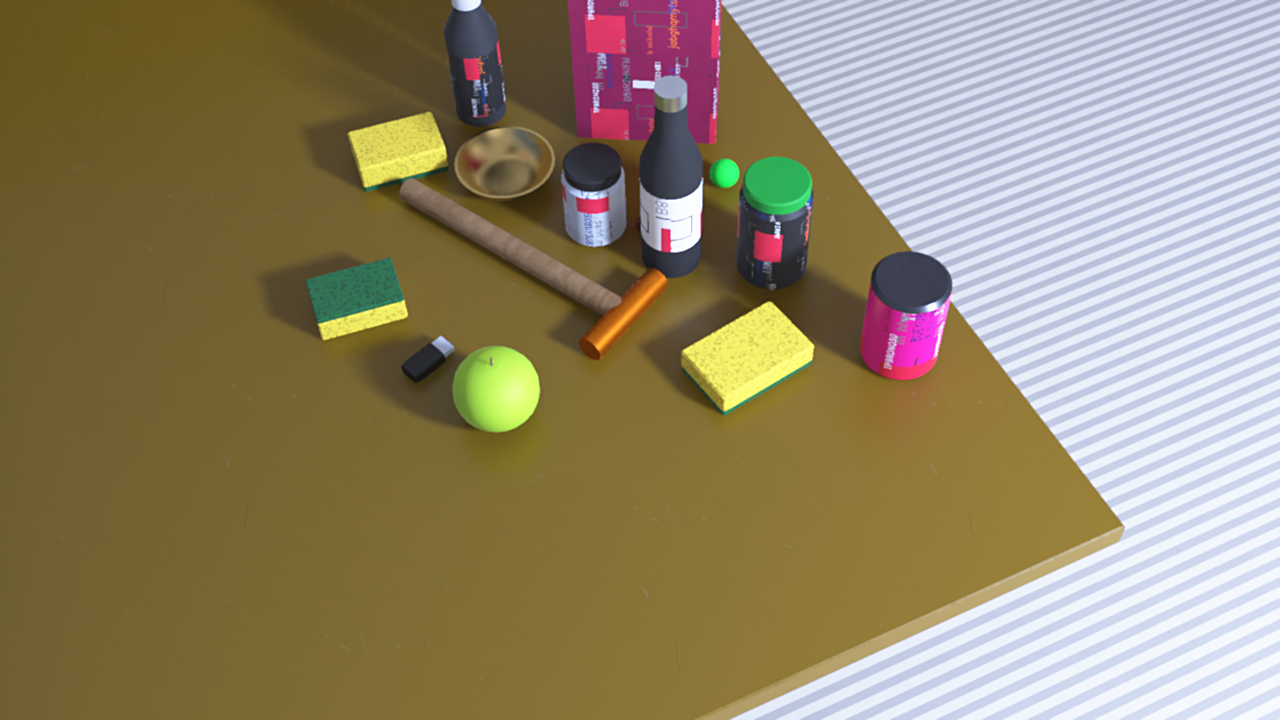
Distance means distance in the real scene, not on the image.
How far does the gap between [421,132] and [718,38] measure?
1.087 ft

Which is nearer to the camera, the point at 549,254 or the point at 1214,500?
the point at 549,254

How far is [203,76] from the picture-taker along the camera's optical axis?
1732 millimetres

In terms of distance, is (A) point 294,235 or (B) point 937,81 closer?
(A) point 294,235

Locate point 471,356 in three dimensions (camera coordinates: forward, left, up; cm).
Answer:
(140.0, 15.5, 0.3)

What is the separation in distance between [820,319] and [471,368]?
1.161 feet

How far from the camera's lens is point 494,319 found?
59.48 inches

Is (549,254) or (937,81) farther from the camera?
(937,81)

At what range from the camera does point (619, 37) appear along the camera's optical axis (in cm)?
154.2

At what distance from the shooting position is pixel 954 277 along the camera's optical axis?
99.95 inches

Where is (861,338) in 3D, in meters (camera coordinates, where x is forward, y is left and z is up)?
(1.466, -0.213, 0.021)

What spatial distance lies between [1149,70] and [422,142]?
1.720 metres

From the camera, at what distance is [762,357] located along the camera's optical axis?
1.439 meters

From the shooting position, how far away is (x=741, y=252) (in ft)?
4.938

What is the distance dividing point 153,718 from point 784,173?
74.2cm

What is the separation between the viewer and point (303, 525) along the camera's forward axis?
1372mm

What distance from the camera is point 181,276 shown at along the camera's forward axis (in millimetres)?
1552

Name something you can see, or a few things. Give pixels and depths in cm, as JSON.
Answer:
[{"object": "sponge", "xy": [398, 151], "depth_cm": 160.5}]
